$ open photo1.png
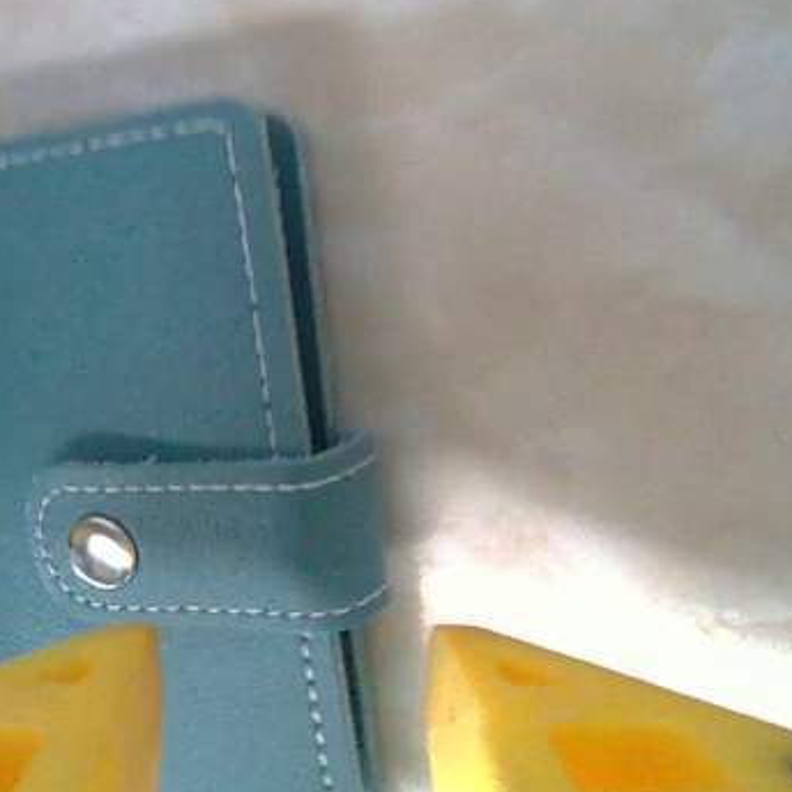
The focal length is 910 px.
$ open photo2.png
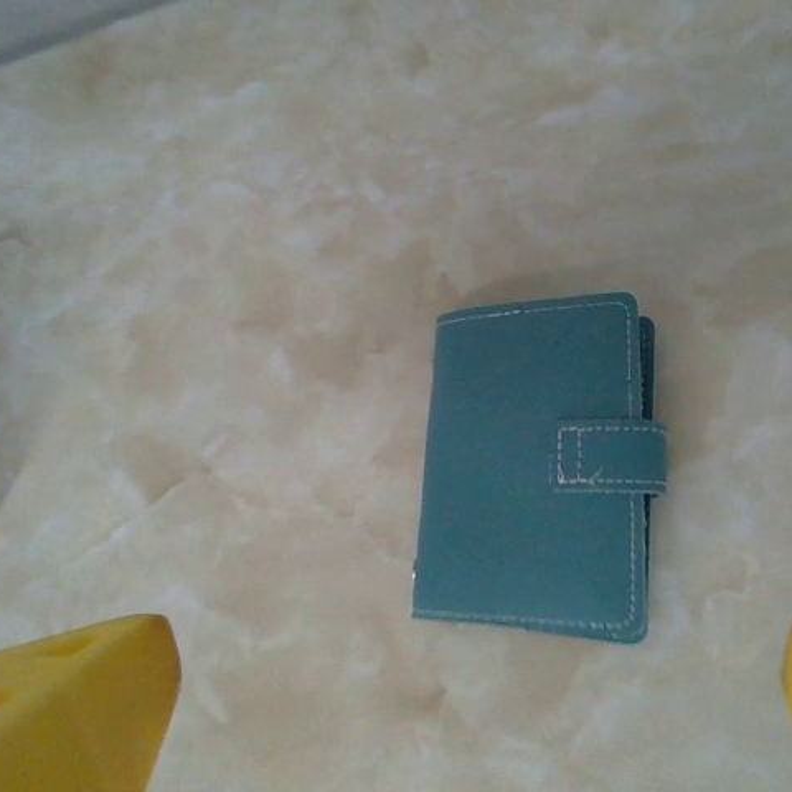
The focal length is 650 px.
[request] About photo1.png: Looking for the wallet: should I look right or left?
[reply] Left.
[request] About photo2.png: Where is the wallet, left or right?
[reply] Right.
